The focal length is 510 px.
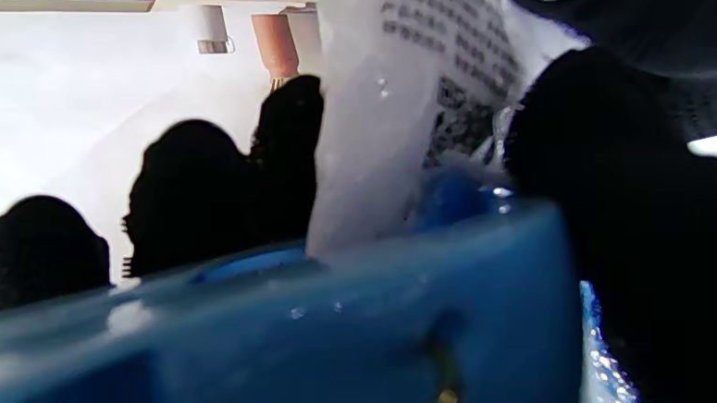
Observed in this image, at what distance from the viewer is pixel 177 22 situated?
666 mm

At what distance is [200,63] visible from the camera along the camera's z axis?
0.684 meters

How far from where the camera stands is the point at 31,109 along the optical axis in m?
0.529

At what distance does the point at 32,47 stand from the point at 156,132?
0.558 feet

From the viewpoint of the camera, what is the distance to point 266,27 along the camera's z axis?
77.2 cm

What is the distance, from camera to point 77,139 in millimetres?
558

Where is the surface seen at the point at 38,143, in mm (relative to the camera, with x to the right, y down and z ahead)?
(-363, -66, 529)

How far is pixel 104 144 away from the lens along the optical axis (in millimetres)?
580

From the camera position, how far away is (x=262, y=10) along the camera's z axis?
758mm

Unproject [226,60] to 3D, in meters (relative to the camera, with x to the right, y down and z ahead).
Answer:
(-0.192, -0.204, 0.714)

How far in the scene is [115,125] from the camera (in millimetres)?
592

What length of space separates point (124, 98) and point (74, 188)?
131 mm

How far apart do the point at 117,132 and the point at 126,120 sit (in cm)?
2.0

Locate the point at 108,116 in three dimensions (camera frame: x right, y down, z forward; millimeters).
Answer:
(-308, -105, 588)

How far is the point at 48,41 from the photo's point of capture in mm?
549
